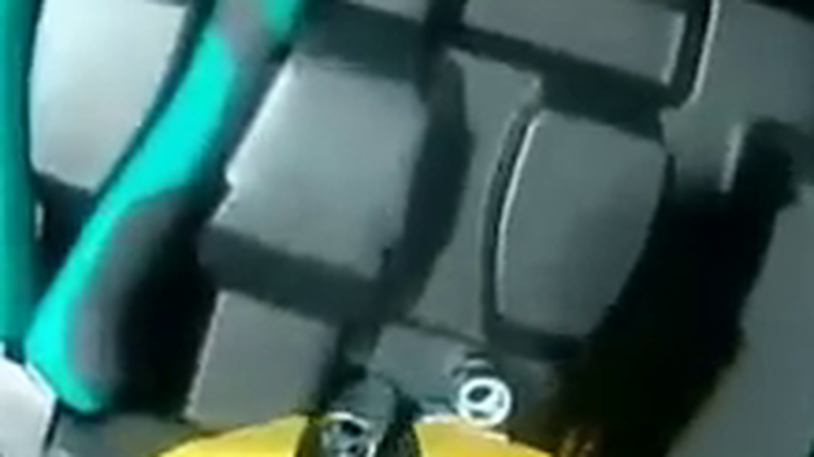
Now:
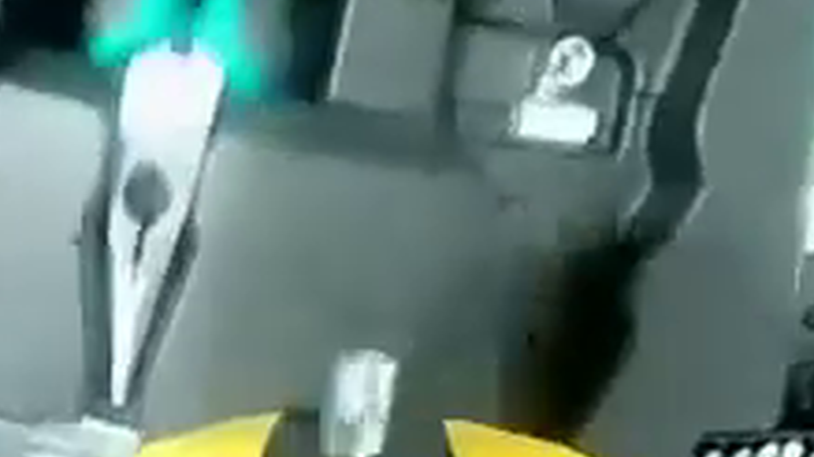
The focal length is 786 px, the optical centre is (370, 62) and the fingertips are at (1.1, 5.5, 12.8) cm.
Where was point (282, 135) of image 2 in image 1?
[123, 451]
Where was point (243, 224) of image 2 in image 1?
out of view
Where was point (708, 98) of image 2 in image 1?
out of view
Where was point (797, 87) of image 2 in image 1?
[793, 439]
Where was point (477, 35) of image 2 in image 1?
[381, 344]
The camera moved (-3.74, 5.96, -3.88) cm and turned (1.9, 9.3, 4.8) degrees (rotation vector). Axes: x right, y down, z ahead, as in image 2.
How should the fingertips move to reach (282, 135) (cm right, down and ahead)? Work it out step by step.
Match in image 1: (123, 451)
Lens distortion: too large to triangulate
Depth ≈ 14.2 cm
Right of the camera = (x - centre x) * depth / focal length = (282 - 370) * 14.2 / 786 = -1.6 cm
Down from the camera = (y - centre y) * depth / focal length = (135 - 62) * 14.2 / 786 = 1.3 cm
From the fingertips = (right, down, depth) - fingertips = (-1.6, 1.3, 14.2) - (1.1, 5.5, 12.8) = (-2.7, -4.2, 1.4) cm
Between the fingers? no
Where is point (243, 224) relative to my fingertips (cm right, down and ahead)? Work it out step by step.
Match in image 1: out of view, so can't triangulate
Depth ≈ 13.8 cm
Right of the camera = (x - centre x) * depth / focal length = (243 - 370) * 13.8 / 786 = -2.2 cm
Down from the camera = (y - centre y) * depth / focal length = (224 - 62) * 13.8 / 786 = 2.8 cm
From the fingertips = (right, down, depth) - fingertips = (-2.2, 2.8, 13.8) - (1.1, 5.5, 12.8) = (-3.3, -2.7, 1.0) cm
Between the fingers? no
